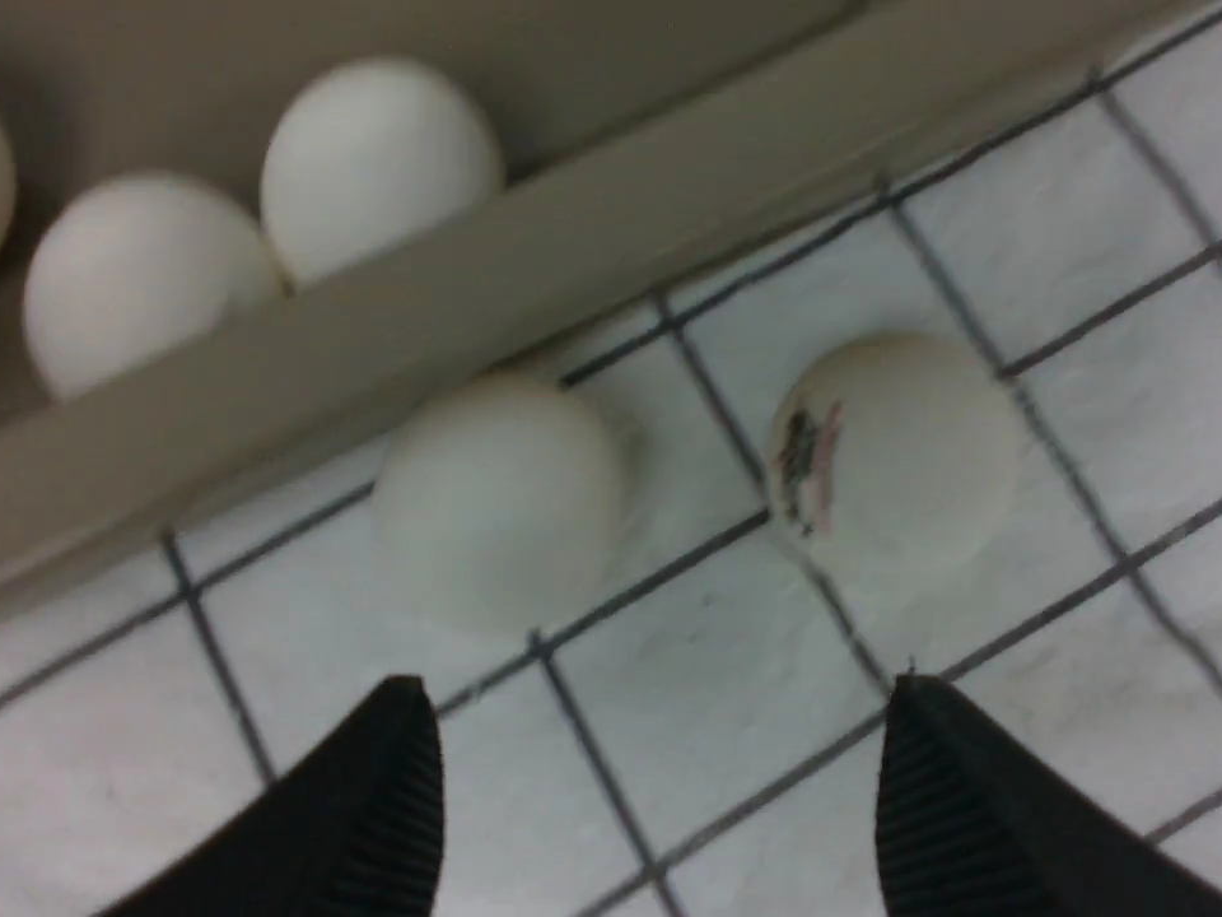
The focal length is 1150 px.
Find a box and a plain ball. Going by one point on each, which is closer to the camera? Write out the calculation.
Box: at (700, 119), depth ≈ 11.8 cm
Plain ball: at (383, 163), depth ≈ 18.1 cm
Depths: 11.8 < 18.1
Closer to the camera: box
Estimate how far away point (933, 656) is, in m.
0.194
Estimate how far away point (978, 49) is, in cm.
12.1
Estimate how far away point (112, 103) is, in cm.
21.8
